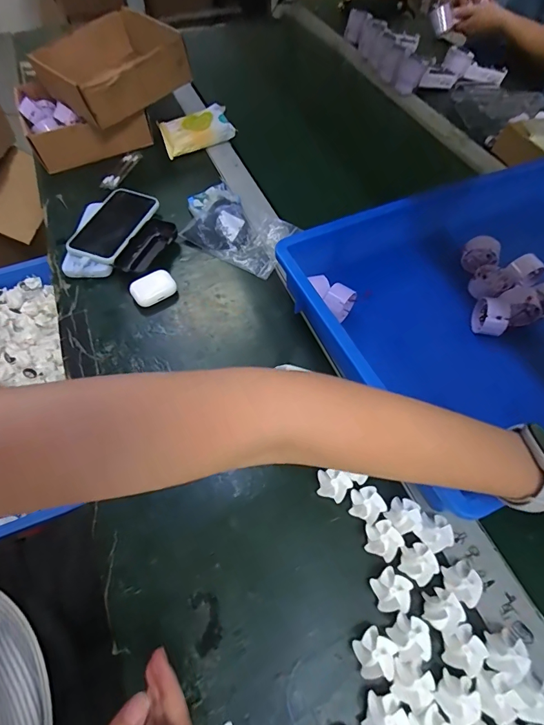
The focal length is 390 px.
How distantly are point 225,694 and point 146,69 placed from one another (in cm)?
81.3

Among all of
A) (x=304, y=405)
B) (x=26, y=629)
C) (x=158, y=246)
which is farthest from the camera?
(x=158, y=246)

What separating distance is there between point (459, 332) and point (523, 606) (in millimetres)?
346

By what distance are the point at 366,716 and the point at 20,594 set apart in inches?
15.92

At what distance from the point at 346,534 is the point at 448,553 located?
0.096 metres

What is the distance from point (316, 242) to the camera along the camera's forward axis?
50.0 cm

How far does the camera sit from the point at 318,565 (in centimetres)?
36.6

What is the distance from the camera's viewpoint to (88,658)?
0.457m

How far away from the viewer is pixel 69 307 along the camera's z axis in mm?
536

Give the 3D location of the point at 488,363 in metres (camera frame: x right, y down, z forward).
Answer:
(0.314, 0.001, 0.567)

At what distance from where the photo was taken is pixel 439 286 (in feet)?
1.888

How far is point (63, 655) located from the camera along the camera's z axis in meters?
0.454

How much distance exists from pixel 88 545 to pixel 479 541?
1.435ft

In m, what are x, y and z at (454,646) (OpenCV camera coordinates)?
(0.149, 0.231, 0.323)

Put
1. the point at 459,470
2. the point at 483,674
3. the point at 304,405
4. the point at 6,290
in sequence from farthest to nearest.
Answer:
the point at 6,290 → the point at 483,674 → the point at 459,470 → the point at 304,405

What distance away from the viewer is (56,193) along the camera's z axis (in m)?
0.673

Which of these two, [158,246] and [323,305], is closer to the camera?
[323,305]

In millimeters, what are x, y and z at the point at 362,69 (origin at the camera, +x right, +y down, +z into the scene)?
(222, -723, 947)

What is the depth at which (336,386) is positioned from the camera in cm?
26.2

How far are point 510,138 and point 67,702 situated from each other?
109.5cm

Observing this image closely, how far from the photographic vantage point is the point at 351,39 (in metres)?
1.023

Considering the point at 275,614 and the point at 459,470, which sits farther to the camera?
the point at 275,614

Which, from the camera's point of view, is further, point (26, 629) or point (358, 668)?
point (26, 629)
